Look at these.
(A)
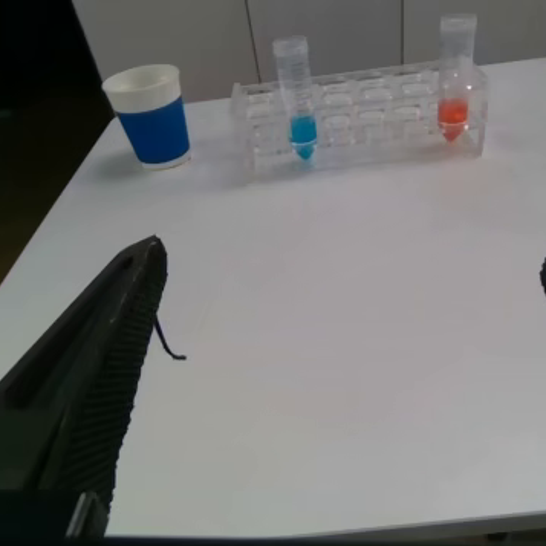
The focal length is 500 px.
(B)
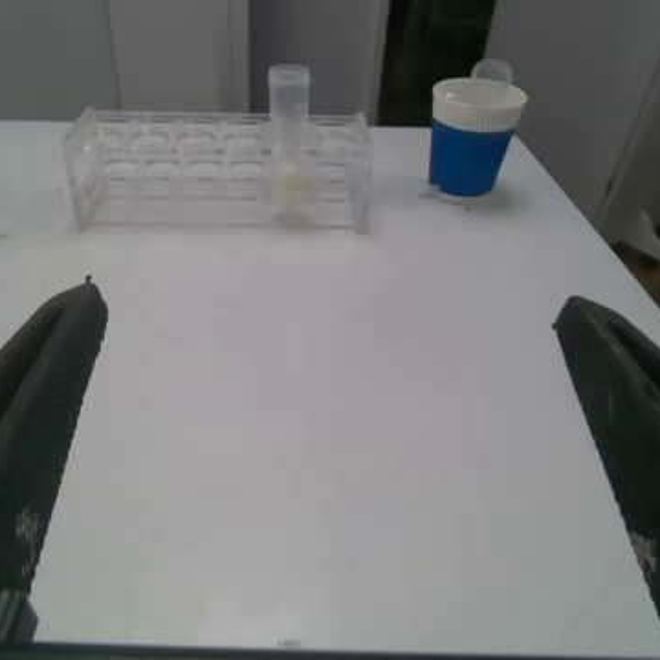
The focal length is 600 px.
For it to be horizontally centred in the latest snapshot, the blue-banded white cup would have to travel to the left.
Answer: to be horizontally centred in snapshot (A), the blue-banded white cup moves right.
